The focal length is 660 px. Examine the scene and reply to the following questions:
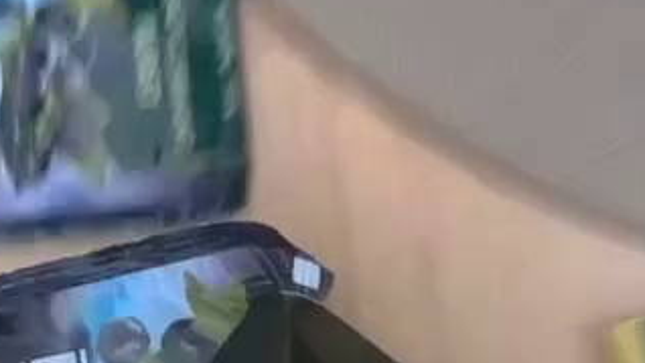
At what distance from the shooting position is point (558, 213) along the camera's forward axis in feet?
0.428

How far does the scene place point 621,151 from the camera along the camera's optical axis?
0.133 meters

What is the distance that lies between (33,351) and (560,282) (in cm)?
9.5

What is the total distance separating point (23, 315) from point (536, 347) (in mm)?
92

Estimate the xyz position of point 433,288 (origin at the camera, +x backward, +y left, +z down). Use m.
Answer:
(-0.126, -0.020, 0.020)

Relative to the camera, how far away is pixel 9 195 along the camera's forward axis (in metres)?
0.121

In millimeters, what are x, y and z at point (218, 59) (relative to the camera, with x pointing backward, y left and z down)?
(-131, 21, -24)

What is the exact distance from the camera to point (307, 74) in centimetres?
13.3

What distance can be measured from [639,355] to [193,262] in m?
0.081

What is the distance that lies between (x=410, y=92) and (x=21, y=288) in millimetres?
82

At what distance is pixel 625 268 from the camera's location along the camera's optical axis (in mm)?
129

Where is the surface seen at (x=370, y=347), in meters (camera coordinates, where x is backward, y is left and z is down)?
(-0.086, -0.006, 0.022)

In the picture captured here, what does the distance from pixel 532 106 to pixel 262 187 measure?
5.4 centimetres

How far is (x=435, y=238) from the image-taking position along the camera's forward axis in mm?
128

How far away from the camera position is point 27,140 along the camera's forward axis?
12.3cm

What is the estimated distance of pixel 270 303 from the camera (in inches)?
4.00

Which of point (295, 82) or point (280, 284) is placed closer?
point (280, 284)

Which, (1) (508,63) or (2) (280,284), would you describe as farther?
(1) (508,63)

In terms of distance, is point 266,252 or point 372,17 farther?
point 372,17

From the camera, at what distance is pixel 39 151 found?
0.123 m
